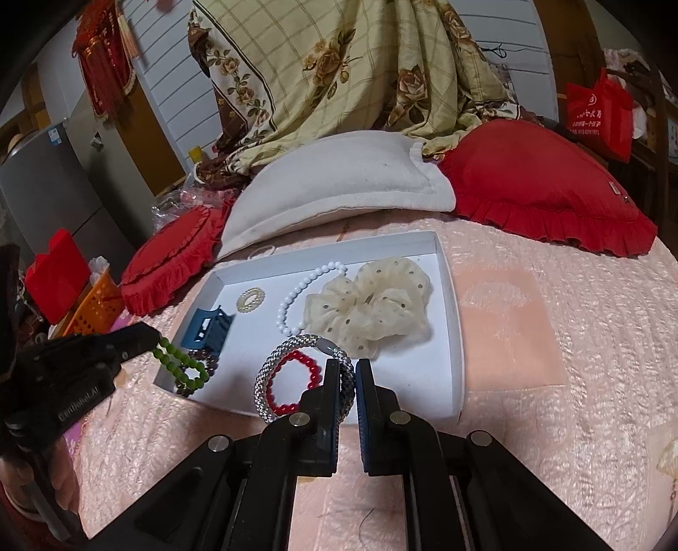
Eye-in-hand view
depth reading for the spot at pixel (156, 175): 1080 mm.
the spot at pixel (149, 379) distance from lens: 305 mm.
closest between the spot at pixel (527, 429) and the spot at pixel (221, 256): The spot at pixel (527, 429).
farther from lens, the spot at pixel (347, 312) or the spot at pixel (162, 358): The spot at pixel (347, 312).
the spot at pixel (430, 280) depth from viewpoint: 273 mm.
